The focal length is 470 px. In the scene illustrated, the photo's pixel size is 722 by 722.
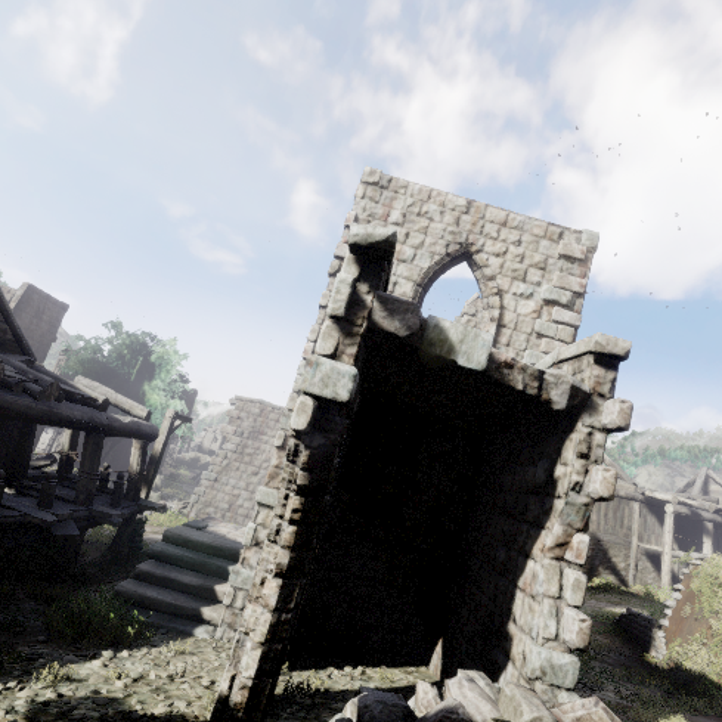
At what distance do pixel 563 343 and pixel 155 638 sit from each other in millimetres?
10431

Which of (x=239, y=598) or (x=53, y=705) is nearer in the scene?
(x=53, y=705)

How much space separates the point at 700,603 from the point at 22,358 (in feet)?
59.1

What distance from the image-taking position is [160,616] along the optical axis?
9874 millimetres

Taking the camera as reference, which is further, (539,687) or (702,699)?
(702,699)

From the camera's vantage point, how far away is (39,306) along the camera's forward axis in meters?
29.2

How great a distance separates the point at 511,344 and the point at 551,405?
208 inches

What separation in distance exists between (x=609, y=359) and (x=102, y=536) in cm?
1763

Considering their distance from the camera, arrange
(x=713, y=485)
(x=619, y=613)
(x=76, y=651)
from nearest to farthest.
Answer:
1. (x=76, y=651)
2. (x=619, y=613)
3. (x=713, y=485)

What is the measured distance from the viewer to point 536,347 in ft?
35.6

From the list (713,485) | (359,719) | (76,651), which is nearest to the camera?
(359,719)

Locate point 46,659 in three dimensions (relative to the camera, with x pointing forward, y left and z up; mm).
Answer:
(6594, 4296, -4114)

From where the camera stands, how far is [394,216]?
11564 mm

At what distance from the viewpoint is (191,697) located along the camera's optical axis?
18.9 feet

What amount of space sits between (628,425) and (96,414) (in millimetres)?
11788

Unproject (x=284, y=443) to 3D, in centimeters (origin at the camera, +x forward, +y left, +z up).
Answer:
(1034, 163, -182)

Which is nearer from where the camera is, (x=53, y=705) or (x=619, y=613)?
(x=53, y=705)

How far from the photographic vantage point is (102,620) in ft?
26.2

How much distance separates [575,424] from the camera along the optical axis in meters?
5.77

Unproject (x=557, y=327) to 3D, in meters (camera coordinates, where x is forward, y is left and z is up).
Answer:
(10.93, -4.67, 0.79)

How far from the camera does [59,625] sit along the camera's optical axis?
8.26 meters

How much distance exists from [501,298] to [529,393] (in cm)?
591

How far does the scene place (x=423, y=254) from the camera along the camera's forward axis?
11346 mm
